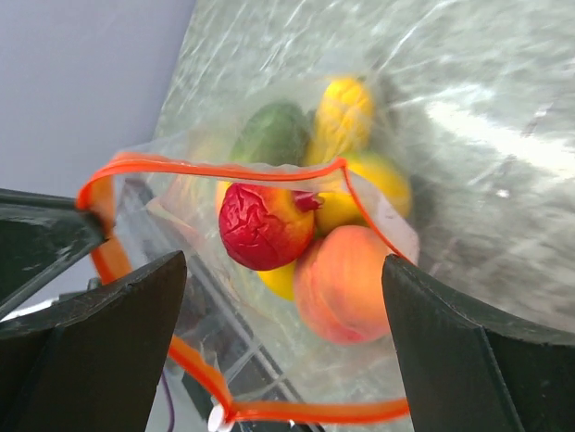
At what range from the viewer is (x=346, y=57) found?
0.336 m

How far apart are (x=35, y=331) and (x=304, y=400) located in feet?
1.061

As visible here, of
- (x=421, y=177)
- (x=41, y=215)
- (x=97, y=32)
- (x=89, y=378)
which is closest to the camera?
(x=89, y=378)

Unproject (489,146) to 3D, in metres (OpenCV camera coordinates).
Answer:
(0.138, -0.047, 0.245)

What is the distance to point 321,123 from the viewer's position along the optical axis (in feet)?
0.943

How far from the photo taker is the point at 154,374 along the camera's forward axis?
0.394 feet

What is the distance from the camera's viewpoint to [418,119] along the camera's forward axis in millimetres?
282

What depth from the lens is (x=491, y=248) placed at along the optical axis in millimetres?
241

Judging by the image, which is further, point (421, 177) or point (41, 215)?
point (421, 177)

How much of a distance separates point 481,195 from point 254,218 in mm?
157

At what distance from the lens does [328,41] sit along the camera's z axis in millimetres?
353

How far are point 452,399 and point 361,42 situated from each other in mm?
316

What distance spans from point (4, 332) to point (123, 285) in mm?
37

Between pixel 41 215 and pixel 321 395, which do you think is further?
pixel 321 395

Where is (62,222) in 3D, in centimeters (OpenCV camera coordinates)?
(-8.0, 0.3, 13.1)

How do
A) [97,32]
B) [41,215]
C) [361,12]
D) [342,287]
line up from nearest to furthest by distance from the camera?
[41,215]
[342,287]
[361,12]
[97,32]

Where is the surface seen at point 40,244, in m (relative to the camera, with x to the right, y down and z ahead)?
(-0.089, 0.010, 0.132)

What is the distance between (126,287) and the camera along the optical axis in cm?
10.5

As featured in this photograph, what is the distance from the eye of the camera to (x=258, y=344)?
1.299 ft

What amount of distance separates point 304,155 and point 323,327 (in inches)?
5.25

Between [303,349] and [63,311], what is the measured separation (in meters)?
0.293

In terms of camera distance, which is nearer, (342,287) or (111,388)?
(111,388)

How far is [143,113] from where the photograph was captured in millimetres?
612
